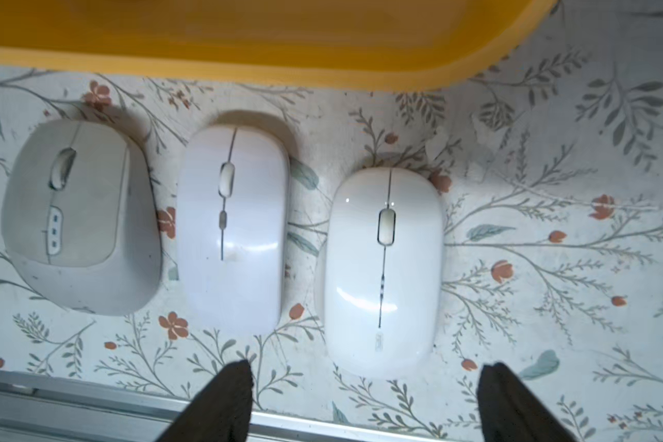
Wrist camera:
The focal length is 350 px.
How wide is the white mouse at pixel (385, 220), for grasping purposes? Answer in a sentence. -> Measured across, the white mouse at pixel (385, 220) comes to 0.056 m.
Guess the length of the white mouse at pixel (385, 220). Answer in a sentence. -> The length of the white mouse at pixel (385, 220) is about 0.101 m.
